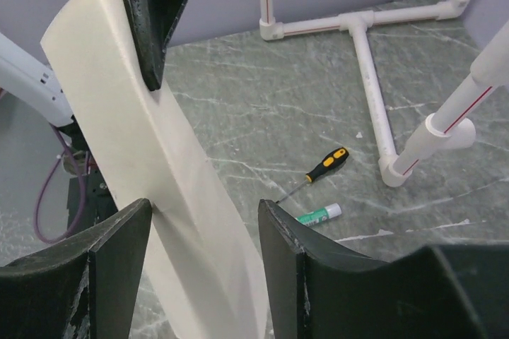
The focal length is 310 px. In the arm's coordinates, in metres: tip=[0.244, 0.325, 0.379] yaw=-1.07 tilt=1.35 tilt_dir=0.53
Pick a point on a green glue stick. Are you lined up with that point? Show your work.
Green glue stick: at (330, 211)
Where the gripper would land, going straight down: (204, 206)
Offset right in the picture: about 0.131 m
Offset up in the picture: about 0.112 m
Picture right, in the arm's axes = (cos(yaw), sin(yaw)) = (cos(-1.07), sin(-1.07)) = (0.480, -0.877)
Picture up, in the arm's axes = (-sin(yaw), cos(yaw)) = (0.877, 0.480)
Move = offset right * picture right + offset up * picture up = 0.131 * (0.480, -0.877) + 0.112 * (0.877, 0.480) = (0.161, -0.061) m
Target = tip + move = (0.244, 0.325) + (0.161, -0.061) = (0.405, 0.264) m
Length of the move = sqrt(0.161^2 + (-0.061)^2) = 0.172 m
Lined up (within 0.02 m)? 0.172 >= 0.02, so no
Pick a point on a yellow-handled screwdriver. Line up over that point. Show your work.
Yellow-handled screwdriver: at (334, 159)
Where the gripper would land, going straight down: (204, 206)
Offset right in the picture: about 0.152 m
Offset up in the picture: about 0.200 m
Picture right, in the arm's axes = (cos(yaw), sin(yaw)) = (cos(-1.07), sin(-1.07)) = (0.480, -0.877)
Picture up, in the arm's axes = (-sin(yaw), cos(yaw)) = (0.877, 0.480)
Move = offset right * picture right + offset up * picture up = 0.152 * (0.480, -0.877) + 0.200 * (0.877, 0.480) = (0.248, -0.037) m
Target = tip + move = (0.244, 0.325) + (0.248, -0.037) = (0.492, 0.288) m
Length of the move = sqrt(0.248^2 + (-0.037)^2) = 0.251 m
Lined up to begin with (within 0.02 m)? 0.251 >= 0.02, so no
